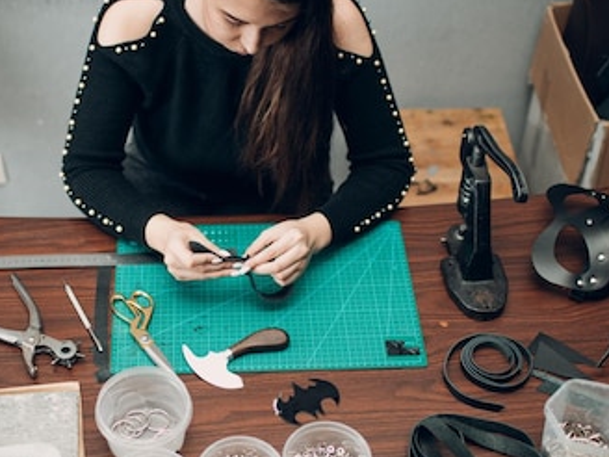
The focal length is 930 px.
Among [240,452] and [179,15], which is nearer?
[240,452]

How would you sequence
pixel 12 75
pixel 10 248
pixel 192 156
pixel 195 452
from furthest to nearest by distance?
pixel 12 75 → pixel 192 156 → pixel 10 248 → pixel 195 452

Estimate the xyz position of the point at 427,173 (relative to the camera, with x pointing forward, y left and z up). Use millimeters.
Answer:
(2103, -274, 122)

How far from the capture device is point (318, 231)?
1.42m

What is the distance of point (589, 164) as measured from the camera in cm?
194

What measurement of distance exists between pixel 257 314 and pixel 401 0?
106cm

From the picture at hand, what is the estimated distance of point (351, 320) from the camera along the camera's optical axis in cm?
134

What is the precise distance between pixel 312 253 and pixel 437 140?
2.93ft

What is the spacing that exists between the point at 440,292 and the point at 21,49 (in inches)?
47.7

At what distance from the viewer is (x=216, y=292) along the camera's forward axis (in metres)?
1.37

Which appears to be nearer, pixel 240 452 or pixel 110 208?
pixel 240 452

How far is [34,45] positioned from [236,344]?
1.13 metres

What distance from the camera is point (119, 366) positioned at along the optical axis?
1.25m

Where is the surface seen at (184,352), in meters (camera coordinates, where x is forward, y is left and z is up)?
(1.27, 0.17, -0.17)

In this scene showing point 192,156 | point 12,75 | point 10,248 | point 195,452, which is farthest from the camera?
point 12,75

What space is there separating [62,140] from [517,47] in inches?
44.4

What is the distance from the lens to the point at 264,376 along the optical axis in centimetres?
126

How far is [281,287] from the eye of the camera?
137 centimetres

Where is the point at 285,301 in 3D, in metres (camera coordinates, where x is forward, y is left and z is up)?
(1.36, 0.03, -0.11)

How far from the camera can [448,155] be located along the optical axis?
2170 mm

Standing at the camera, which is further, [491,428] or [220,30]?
[220,30]

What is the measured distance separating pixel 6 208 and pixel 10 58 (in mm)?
485

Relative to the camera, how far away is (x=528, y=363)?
1297mm
